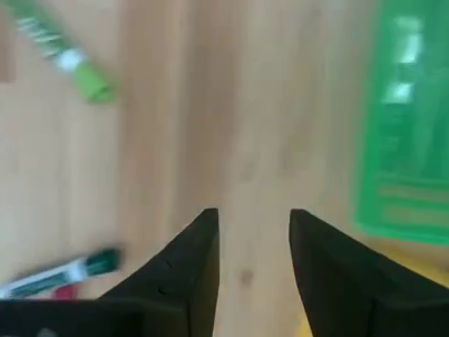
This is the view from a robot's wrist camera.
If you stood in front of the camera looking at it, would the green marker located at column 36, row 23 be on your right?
Yes
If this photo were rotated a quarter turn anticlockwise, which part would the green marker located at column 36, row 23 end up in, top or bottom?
Bottom
